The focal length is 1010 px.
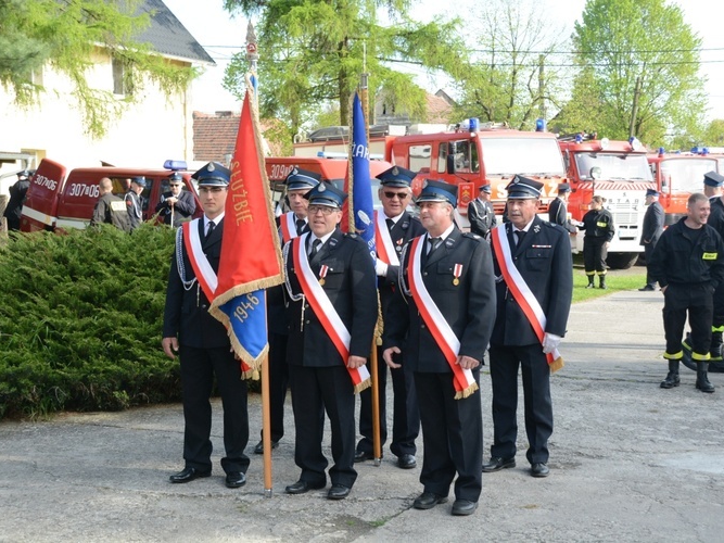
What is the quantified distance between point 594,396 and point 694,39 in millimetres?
42969

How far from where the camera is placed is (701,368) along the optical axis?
9.08m

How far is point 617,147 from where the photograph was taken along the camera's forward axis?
23.1 meters

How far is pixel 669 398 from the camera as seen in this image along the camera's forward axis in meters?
8.84

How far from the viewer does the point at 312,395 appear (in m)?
6.25

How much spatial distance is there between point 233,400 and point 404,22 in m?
27.1

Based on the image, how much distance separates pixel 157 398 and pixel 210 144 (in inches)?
1703

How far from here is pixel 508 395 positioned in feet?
21.9

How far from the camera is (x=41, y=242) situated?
902 cm

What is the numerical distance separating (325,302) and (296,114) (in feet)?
89.3

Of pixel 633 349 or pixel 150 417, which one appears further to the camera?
pixel 633 349

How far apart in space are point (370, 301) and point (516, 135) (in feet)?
51.3

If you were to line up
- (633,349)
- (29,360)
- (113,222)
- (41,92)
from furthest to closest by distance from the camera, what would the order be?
1. (41,92)
2. (113,222)
3. (633,349)
4. (29,360)

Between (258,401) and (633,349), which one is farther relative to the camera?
(633,349)

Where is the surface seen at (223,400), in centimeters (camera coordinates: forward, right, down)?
(646, -89, 82)

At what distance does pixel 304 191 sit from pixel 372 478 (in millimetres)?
2076

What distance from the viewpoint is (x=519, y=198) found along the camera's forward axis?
6.57 metres

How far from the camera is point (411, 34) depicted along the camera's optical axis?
104 feet

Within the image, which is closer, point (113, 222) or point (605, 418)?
point (605, 418)

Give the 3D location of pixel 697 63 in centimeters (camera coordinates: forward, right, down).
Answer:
(4787, 1593, -987)

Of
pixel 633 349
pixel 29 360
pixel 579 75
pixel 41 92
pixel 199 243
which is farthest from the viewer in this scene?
pixel 579 75

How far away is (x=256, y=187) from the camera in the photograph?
6.31 meters

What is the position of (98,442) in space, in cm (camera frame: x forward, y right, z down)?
(747, -194, 126)
